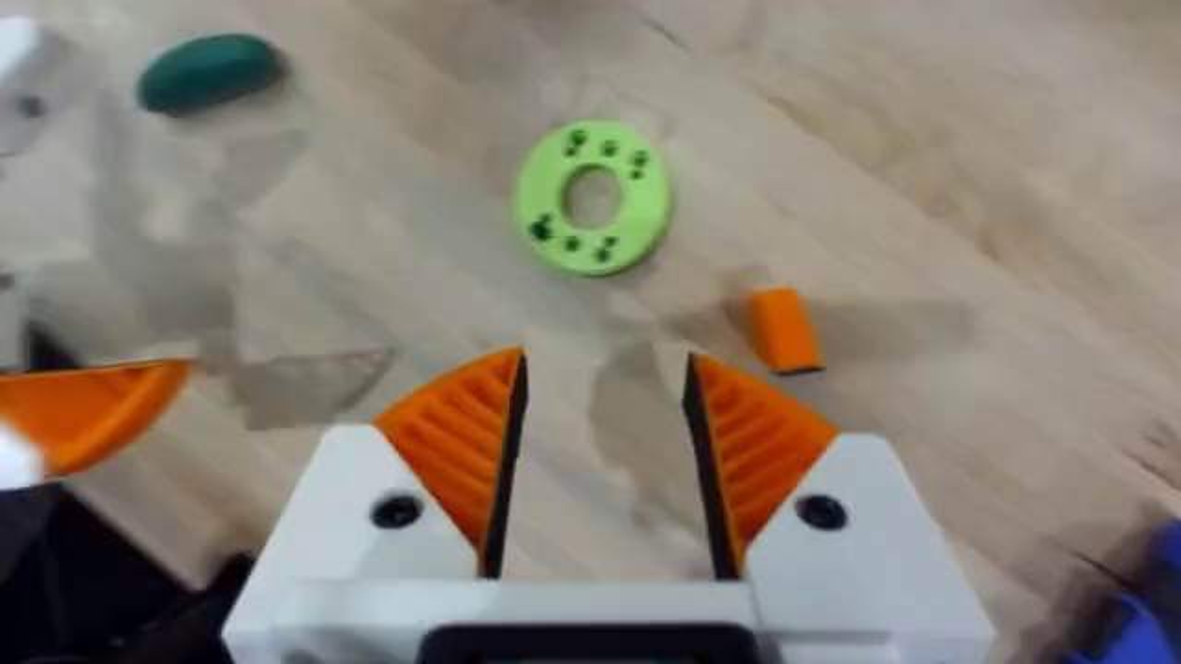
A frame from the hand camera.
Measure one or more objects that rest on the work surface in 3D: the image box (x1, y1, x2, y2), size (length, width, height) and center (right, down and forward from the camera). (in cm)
orange block: [749, 288, 823, 374], [3.8, 2.2, 9.2], [9.9, -0.3, 35.6] cm
lime green ring: [515, 120, 672, 277], [8.8, 8.8, 2.3], [0.2, -7.8, 39.8] cm
dark green oval object: [138, 35, 282, 116], [8.6, 3.3, 2.8], [-23.6, -16.0, 41.9] cm

